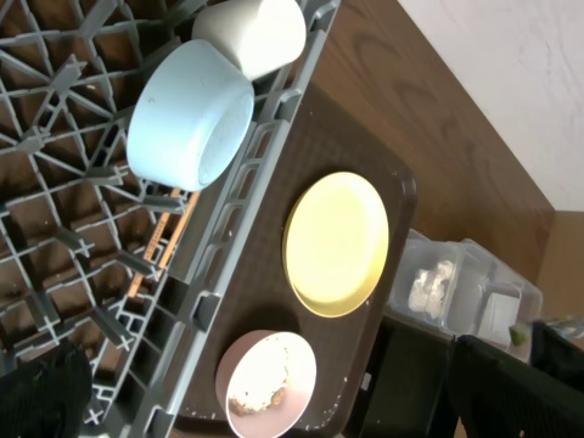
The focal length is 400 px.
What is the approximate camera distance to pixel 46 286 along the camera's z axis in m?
0.31

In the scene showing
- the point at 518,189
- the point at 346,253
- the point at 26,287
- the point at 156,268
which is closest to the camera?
the point at 26,287

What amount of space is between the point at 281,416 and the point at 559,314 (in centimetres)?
79.3

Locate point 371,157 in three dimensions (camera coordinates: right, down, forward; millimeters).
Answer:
(110, -85, 559)

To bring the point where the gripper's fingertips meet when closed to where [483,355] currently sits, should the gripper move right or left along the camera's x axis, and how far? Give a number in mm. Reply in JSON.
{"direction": "right", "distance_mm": 47}

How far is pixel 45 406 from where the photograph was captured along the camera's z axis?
7.4 centimetres

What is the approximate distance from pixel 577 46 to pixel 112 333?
0.67 m

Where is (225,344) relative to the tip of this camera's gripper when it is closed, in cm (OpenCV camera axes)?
(-6.6, 10.5, 33.6)

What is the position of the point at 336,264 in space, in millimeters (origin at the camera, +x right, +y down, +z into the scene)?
(57, 60, 527)

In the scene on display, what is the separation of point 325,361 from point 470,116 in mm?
507

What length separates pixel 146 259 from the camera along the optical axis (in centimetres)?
34.9

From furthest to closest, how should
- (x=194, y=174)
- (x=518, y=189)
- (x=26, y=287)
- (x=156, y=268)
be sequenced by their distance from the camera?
(x=518, y=189), (x=156, y=268), (x=26, y=287), (x=194, y=174)

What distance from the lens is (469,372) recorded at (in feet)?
0.29

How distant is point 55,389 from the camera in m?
0.08

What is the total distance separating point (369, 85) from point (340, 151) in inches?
4.37

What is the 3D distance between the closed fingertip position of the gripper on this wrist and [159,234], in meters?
0.28

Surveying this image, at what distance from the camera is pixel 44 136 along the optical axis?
292 millimetres

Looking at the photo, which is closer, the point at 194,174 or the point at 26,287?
the point at 194,174

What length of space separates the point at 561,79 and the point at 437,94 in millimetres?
175

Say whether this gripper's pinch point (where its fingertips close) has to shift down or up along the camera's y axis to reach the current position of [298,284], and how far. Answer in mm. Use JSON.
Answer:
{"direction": "down", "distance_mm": 46}

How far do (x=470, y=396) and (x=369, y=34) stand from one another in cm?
54.4

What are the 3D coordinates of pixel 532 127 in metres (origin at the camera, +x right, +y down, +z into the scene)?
(0.440, -0.169, 0.752)

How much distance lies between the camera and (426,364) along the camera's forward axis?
69.5 cm

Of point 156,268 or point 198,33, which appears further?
point 156,268

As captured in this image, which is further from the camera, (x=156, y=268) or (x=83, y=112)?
(x=156, y=268)

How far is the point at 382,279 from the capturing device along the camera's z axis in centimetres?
59.0

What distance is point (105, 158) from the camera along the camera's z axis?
329 mm
